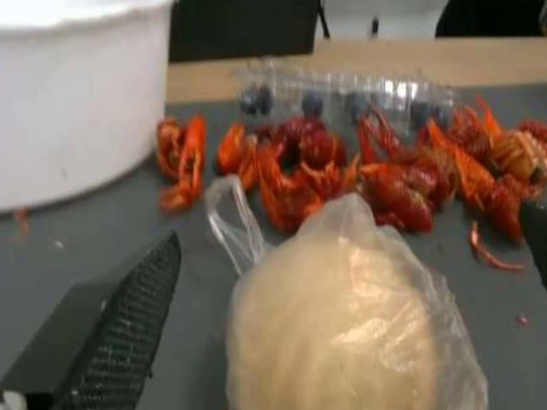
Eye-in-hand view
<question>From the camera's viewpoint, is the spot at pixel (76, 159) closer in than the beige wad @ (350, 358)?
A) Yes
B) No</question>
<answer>B) No</answer>
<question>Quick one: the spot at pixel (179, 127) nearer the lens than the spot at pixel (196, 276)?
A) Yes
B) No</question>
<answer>B) No</answer>
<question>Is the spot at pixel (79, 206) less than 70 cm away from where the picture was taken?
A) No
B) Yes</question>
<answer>B) Yes</answer>
